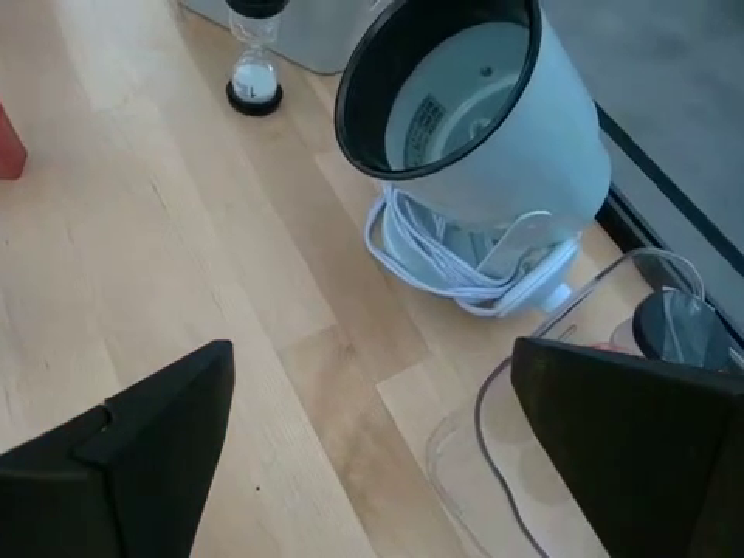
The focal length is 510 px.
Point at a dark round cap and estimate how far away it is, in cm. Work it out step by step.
Position in the image: (681, 334)
Endpoints: (635, 318), (729, 337)
Size in the image = sqrt((729 - 635)^2 + (337 - 318)^2) = 96 px
Real size: about 4.7 cm
Depth = focal length * real size / size in the image = 510 * 4.7 / 96 = 25.0 cm
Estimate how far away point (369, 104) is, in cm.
28.3
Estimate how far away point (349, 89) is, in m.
0.27
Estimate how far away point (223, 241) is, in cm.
35.8
